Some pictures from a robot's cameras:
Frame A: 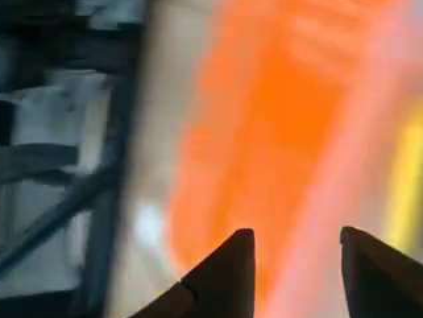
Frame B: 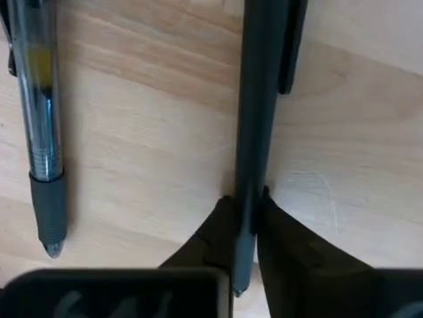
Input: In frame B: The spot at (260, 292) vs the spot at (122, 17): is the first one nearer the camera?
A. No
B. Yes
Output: A. No
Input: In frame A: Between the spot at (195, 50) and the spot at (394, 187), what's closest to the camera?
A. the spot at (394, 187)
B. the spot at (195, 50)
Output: A. the spot at (394, 187)
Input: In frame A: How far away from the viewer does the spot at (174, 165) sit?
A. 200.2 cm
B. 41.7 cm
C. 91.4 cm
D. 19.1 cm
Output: B. 41.7 cm
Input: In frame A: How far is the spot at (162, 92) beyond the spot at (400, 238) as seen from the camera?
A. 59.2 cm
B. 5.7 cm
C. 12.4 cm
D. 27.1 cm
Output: D. 27.1 cm
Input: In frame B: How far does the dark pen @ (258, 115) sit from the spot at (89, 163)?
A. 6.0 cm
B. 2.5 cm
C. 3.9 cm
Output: A. 6.0 cm
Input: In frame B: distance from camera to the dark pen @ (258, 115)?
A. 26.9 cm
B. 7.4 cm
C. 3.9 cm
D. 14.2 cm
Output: B. 7.4 cm
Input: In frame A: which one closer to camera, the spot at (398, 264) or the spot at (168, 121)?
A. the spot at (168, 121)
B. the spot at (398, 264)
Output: B. the spot at (398, 264)
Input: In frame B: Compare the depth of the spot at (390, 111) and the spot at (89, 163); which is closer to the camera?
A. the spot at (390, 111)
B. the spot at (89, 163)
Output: A. the spot at (390, 111)
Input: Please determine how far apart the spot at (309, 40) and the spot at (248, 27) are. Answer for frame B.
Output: 1.5 cm
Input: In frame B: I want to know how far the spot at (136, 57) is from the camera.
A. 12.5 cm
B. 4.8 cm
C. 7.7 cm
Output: C. 7.7 cm
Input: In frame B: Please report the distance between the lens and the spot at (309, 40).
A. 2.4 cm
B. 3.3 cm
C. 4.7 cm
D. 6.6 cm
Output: D. 6.6 cm
